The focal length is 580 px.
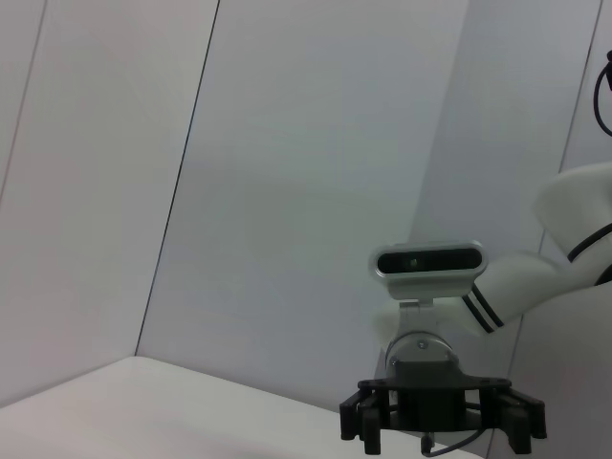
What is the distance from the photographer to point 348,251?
3.221ft

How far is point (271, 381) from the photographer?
983 mm
